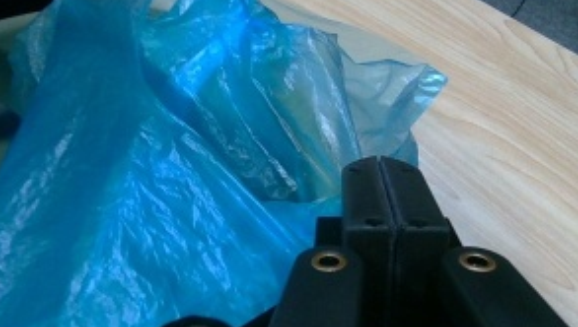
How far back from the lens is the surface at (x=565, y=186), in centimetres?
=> Roughly 30.8cm.
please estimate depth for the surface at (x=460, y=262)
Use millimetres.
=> Roughly 68mm.
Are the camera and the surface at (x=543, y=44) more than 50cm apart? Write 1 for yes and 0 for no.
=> 0
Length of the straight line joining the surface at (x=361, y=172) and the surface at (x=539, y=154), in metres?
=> Roughly 0.287m.
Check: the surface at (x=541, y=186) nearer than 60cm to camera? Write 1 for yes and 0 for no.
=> 1
